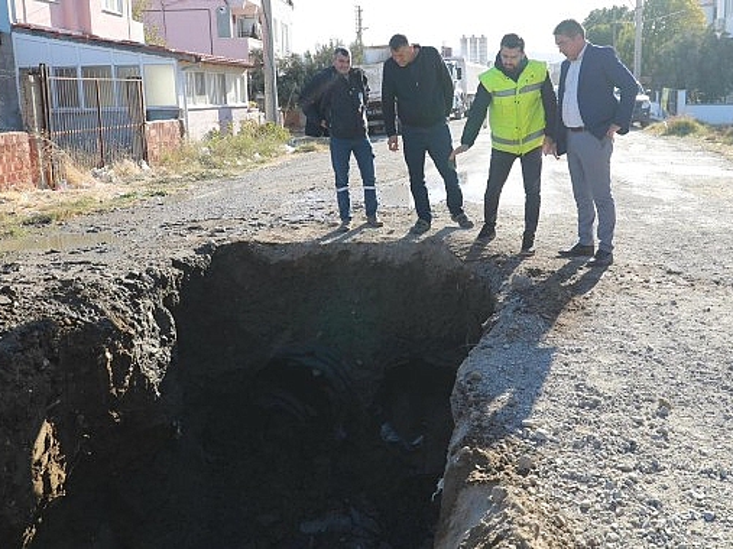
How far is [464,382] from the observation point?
4.53 m

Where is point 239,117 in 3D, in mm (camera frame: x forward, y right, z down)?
(31534, -4702, -5799)

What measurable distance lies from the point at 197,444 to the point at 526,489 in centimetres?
457

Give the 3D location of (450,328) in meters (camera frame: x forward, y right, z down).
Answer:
(7.32, 0.72, 0.47)

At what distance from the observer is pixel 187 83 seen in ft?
86.7

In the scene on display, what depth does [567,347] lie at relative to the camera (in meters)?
4.87

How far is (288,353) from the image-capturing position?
809 centimetres

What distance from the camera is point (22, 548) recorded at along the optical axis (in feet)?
17.0

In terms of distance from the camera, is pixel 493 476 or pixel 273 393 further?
pixel 273 393

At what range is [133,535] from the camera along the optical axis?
6.24 metres

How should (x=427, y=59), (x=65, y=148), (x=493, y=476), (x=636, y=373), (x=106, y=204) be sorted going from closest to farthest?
1. (x=493, y=476)
2. (x=636, y=373)
3. (x=427, y=59)
4. (x=106, y=204)
5. (x=65, y=148)

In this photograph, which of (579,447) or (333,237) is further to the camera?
(333,237)

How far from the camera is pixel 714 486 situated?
334 centimetres

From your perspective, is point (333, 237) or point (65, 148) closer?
point (333, 237)

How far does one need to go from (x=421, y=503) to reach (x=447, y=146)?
3181 mm

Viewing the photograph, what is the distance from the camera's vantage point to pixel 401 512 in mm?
6349

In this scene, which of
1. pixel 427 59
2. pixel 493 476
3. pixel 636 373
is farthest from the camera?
pixel 427 59

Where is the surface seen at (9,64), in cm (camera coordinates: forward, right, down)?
(1613, -673, -397)

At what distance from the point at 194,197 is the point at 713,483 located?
1038cm

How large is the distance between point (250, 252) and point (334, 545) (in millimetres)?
2830

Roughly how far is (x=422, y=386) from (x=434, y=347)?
382 millimetres

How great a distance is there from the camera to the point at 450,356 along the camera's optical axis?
24.5ft

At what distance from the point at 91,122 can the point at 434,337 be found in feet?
42.7
